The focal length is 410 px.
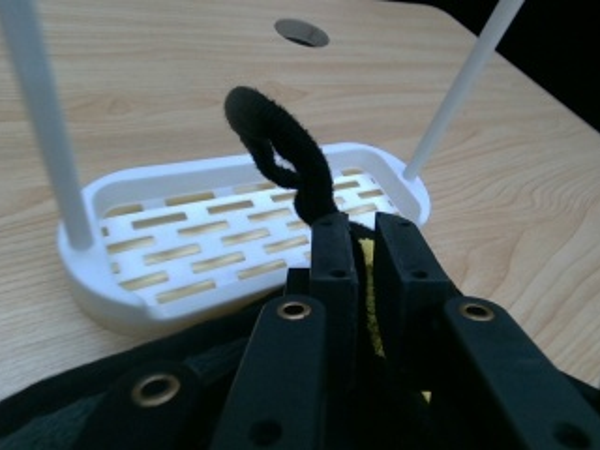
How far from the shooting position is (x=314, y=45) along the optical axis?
0.351 metres

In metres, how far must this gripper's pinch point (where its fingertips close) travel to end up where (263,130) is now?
0.044

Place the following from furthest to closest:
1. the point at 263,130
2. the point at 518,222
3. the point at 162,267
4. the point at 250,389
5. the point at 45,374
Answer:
1. the point at 518,222
2. the point at 162,267
3. the point at 45,374
4. the point at 263,130
5. the point at 250,389

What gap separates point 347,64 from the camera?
0.344m

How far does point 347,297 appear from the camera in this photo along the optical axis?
0.077m

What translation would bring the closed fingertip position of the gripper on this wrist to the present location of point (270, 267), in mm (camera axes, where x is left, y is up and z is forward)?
(28, -10, 62)

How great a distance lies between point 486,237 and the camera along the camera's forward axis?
0.241 metres

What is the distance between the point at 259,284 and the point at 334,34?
11.66 inches

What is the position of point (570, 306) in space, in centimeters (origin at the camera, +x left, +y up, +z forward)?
(-15.3, -4.6, 22.1)

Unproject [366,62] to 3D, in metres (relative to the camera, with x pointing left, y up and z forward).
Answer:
(-0.059, 0.143, 0.355)

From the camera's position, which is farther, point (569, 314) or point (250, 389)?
point (569, 314)

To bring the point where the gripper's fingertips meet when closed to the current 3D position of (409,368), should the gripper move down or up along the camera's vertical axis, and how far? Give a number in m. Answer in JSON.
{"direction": "down", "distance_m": 0.021}

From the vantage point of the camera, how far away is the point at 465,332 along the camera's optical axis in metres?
0.063

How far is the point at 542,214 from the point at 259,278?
214 millimetres

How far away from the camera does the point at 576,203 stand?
29.3cm

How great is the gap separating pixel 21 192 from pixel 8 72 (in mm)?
94

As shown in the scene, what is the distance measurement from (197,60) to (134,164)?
0.115 m

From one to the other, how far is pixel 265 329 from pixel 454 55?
0.440 metres

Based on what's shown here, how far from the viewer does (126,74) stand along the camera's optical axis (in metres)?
0.257

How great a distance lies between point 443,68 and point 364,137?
17.6 cm

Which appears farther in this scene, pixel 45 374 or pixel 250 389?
pixel 45 374

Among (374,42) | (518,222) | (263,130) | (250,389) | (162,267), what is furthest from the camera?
(374,42)

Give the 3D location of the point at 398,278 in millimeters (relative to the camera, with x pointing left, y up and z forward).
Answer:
(-19, -10, 77)

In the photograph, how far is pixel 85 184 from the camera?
0.194 meters

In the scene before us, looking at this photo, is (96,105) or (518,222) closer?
(96,105)

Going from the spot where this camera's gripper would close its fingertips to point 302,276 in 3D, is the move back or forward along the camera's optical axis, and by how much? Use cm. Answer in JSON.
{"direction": "back", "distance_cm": 2.0}

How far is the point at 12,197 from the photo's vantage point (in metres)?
0.181
